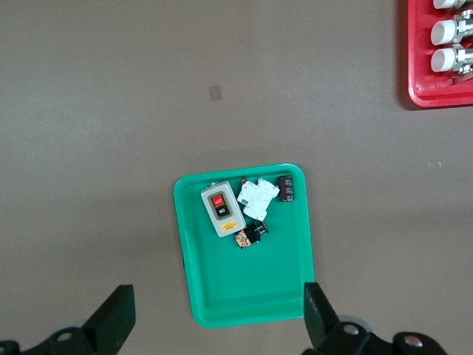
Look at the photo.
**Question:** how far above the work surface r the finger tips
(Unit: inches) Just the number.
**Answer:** 17.1

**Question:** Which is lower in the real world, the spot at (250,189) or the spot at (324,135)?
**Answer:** spot at (324,135)

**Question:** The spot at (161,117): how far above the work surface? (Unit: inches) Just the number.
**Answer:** 0.0

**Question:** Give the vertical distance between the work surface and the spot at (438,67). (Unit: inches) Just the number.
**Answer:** 1.2

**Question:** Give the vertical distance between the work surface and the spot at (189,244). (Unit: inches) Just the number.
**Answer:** 0.9

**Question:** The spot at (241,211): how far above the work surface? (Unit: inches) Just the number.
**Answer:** 0.8

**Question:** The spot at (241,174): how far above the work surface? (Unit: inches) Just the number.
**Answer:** 0.7

